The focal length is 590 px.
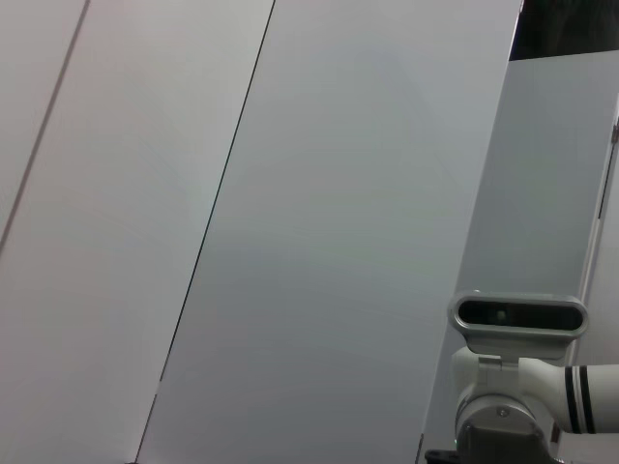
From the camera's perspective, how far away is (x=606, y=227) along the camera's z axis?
4.098 ft

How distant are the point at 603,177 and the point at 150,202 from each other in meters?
1.00

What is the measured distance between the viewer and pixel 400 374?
800mm

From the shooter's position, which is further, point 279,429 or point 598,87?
point 598,87

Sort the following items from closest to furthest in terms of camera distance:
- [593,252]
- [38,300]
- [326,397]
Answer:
[38,300]
[326,397]
[593,252]

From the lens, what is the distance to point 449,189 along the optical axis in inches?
33.61

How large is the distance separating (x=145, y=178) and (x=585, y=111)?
3.549 ft

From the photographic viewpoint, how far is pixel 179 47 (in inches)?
28.92

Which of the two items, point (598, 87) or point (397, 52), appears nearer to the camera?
point (397, 52)

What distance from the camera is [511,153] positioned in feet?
4.70

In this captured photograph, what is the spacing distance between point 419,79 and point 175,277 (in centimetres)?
47.2

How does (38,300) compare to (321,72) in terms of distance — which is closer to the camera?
(38,300)

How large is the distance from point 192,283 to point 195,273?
0.02 m

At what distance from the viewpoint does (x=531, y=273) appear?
1.28 m

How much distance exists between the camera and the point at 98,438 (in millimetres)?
742

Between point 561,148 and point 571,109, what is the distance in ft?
0.35

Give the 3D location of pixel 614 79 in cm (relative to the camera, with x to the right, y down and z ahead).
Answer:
(71.1, -35.5, 135.7)

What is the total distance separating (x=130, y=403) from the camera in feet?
2.62

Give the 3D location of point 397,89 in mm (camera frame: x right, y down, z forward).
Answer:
(145, -223, 906)

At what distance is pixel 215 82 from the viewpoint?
84.3 centimetres

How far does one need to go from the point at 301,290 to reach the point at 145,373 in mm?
244

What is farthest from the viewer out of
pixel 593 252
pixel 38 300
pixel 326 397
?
pixel 593 252

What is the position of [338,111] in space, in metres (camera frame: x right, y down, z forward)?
(0.054, -0.190, 0.908)
